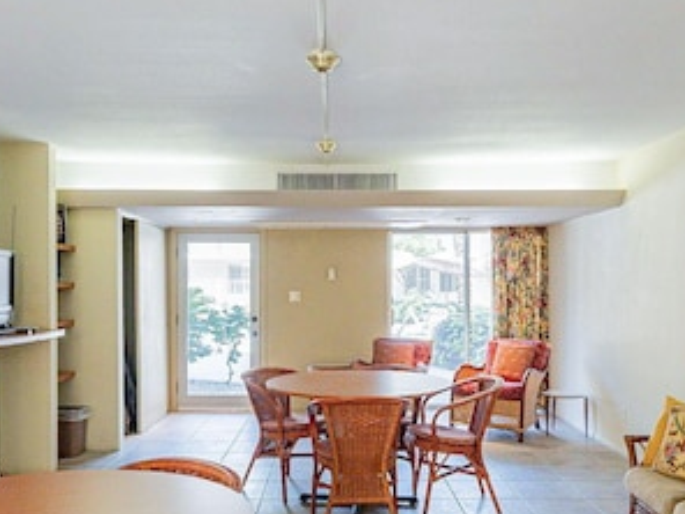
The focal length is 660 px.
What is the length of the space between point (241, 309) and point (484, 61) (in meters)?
5.08

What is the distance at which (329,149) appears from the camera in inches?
170

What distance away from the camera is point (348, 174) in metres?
5.55

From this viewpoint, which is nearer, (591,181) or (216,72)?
(216,72)

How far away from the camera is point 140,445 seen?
5.86 meters

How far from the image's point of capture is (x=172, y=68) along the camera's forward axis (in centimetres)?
322

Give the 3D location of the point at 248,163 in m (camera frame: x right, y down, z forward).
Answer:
(-0.78, -0.77, 5.56)

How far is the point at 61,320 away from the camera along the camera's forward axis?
5552mm

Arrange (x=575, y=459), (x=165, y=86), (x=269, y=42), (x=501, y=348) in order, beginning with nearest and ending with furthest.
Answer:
1. (x=269, y=42)
2. (x=165, y=86)
3. (x=575, y=459)
4. (x=501, y=348)

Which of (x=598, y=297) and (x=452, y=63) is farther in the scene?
(x=598, y=297)

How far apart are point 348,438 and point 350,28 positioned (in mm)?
2058

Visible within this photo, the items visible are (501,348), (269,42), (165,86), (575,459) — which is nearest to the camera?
(269,42)

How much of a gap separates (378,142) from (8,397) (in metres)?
3.29

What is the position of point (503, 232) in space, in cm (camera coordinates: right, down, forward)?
(178, -26, 735)

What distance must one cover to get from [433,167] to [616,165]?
1.53 metres

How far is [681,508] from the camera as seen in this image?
2.88 metres

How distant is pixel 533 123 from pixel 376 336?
3835 mm

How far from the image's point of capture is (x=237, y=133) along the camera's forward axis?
4538mm

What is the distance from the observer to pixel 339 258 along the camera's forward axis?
7.63m

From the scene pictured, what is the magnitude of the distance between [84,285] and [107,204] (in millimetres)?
762

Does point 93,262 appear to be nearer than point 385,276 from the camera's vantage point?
Yes

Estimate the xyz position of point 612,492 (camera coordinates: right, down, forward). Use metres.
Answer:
(1.85, 1.62, 4.48)

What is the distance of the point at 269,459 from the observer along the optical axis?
5.40 metres
